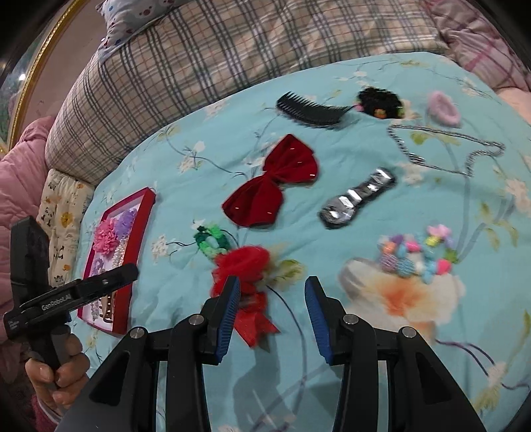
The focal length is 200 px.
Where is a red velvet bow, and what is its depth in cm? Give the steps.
Position in the image: (255, 203)
Opposite edges: (238, 225), (309, 147)
Span in pixels = sqrt((309 - 238)**2 + (225 - 147)**2) = 105 px
True span ~ 12.7 cm
Distance = focal length * true span / span in pixels = 200 * 12.7 / 105 = 24.2 cm
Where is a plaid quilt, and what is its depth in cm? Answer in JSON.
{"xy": [118, 117], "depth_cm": 39.5}
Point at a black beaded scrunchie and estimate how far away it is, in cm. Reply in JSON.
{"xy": [377, 102], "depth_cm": 20.7}
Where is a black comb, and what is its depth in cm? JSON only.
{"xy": [299, 108], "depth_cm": 27.5}
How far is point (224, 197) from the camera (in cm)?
28.9
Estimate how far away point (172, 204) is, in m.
0.344
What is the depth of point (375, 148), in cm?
19.5
